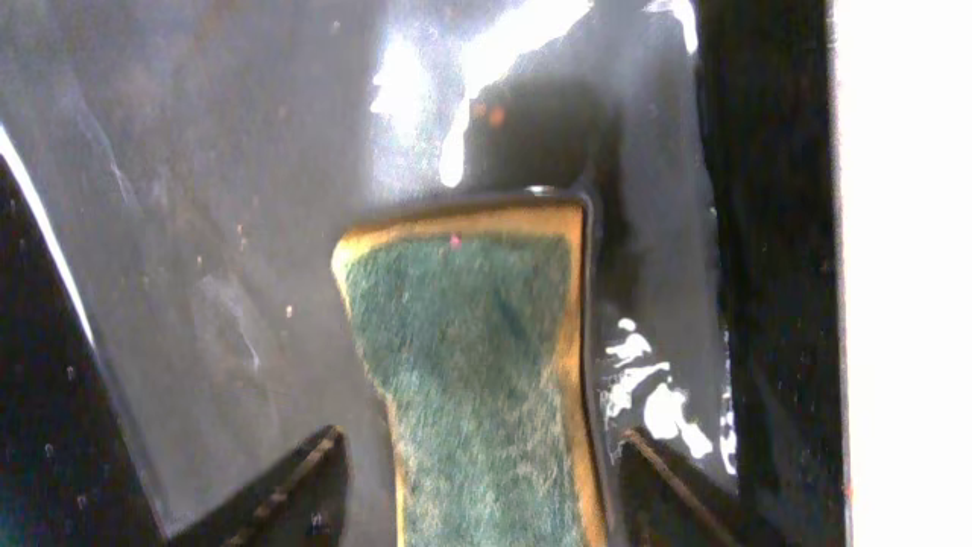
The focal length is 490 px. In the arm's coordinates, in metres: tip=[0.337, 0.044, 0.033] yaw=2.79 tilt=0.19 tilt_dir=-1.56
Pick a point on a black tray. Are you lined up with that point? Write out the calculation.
Black tray: pixel (199, 228)
Going straight down, the gripper lands at: (491, 368)
Gap right in the image ≈ -0.076 m
Gap up in the image ≈ 0.036 m
Image right, in the arm's axes = (cos(yaw), sin(yaw)) = (cos(2.79), sin(2.79)) = (-0.939, 0.344)
Image up, in the arm's axes = (-sin(yaw), cos(yaw)) = (-0.344, -0.939)
Move = gap right × image right + gap up × image up = -0.076 × (-0.939, 0.344) + 0.036 × (-0.344, -0.939) = (0.059, -0.060) m
Goal = tip + move = (0.337, 0.044) + (0.059, -0.060) = (0.396, -0.016) m
Length of the move = √(0.059² + (-0.060)²) = 0.084 m
Lined up (within 0.02 m)? 0.084 ≥ 0.02, so no
